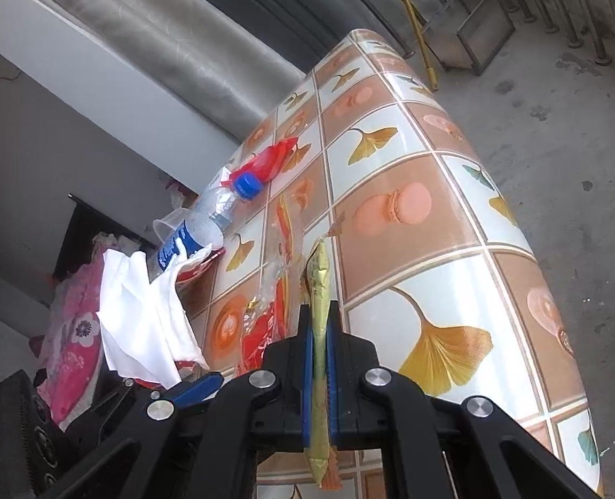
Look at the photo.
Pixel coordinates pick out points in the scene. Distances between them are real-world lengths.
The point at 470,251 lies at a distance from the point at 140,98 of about 108 cm.
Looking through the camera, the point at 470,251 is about 17 cm away.
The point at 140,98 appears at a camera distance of 89 cm.
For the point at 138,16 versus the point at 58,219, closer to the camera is the point at 138,16.
